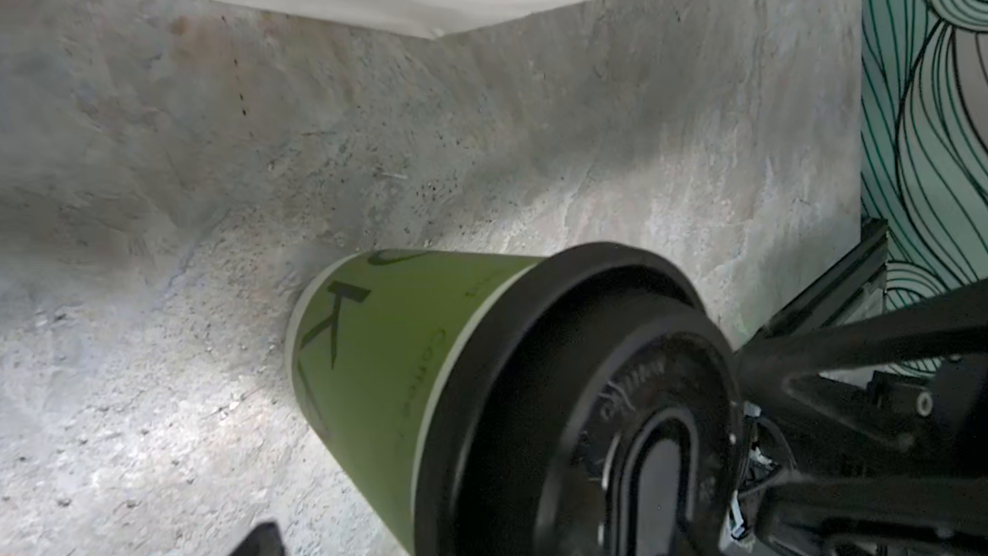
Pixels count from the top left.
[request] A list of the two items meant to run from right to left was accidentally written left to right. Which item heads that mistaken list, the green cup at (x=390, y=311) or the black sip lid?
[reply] The green cup
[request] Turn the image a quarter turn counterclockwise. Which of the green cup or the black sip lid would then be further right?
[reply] The black sip lid
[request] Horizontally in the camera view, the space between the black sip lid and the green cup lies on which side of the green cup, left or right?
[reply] Right
